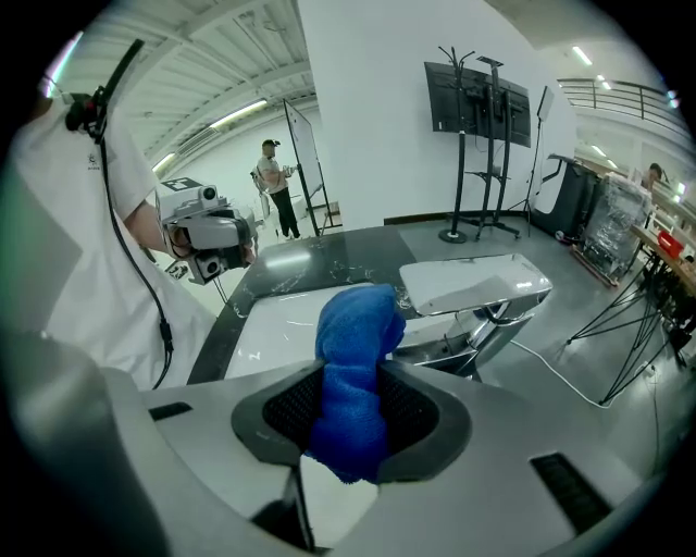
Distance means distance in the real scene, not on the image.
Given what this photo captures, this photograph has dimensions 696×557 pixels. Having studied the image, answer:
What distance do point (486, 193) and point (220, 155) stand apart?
5.395 m

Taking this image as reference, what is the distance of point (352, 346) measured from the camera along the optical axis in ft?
0.300

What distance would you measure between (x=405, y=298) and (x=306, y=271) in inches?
10.09

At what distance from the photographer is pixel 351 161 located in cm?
70.2

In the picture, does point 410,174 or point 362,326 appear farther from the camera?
point 410,174

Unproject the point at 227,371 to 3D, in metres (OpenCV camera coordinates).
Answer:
(-0.229, 0.166, 0.236)

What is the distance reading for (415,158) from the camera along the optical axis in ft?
4.603

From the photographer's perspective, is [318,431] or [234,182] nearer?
[318,431]

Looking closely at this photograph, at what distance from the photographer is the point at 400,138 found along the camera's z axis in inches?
50.30

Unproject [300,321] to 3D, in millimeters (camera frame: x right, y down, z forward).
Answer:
(-103, 81, 313)

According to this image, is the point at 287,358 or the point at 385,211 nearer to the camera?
the point at 287,358

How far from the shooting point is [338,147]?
0.654 metres

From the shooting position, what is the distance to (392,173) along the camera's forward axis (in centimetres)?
151.7

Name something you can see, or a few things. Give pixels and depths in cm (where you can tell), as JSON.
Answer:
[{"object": "faucet", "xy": [475, 286]}, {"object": "cloth", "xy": [358, 321], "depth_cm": 9.8}]

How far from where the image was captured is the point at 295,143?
105.1 cm

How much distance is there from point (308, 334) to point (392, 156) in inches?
71.51

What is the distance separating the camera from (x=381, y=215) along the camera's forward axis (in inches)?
35.25

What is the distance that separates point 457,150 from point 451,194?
1.647 feet
